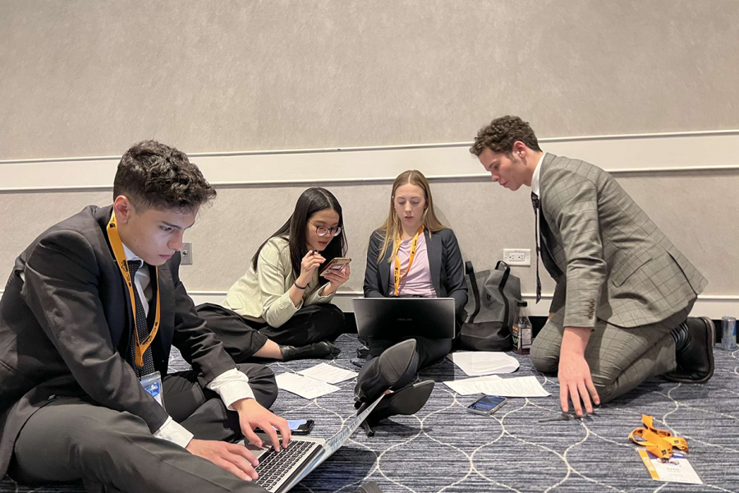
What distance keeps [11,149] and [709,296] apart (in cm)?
474

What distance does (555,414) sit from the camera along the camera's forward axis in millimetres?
2131

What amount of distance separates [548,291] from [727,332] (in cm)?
94

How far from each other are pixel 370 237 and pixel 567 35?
1678 mm

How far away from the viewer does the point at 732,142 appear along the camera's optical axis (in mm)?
3049

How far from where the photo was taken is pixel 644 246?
2.32 metres

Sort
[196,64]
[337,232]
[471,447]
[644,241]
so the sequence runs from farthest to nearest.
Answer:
[196,64]
[337,232]
[644,241]
[471,447]

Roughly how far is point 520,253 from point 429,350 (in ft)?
3.36

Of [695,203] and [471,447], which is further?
[695,203]

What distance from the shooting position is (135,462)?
1.19m

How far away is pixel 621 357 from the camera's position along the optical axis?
223 cm

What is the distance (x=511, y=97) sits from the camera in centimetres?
329

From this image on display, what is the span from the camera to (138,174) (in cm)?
136

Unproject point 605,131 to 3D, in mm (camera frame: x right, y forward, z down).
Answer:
(1400, 3193, -684)

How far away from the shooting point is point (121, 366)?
1.38m

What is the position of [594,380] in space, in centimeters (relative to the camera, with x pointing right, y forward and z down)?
(93, 222, 55)

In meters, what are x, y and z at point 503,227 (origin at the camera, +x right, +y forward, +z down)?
(0.83, 3.35, -0.12)

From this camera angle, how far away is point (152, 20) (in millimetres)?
3670

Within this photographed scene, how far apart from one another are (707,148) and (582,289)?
1.64m

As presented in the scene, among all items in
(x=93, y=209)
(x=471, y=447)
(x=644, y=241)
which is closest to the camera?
(x=93, y=209)

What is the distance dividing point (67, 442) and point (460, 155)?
265 centimetres

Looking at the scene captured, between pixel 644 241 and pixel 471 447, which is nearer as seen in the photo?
pixel 471 447

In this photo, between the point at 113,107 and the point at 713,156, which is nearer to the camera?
the point at 713,156
